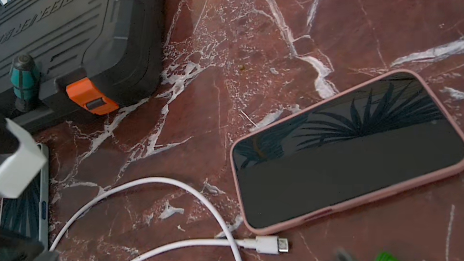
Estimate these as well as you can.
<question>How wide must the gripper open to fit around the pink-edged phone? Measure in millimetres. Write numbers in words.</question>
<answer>Seventy-six millimetres</answer>
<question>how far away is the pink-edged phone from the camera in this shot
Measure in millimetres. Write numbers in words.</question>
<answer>Two hundred twenty millimetres</answer>
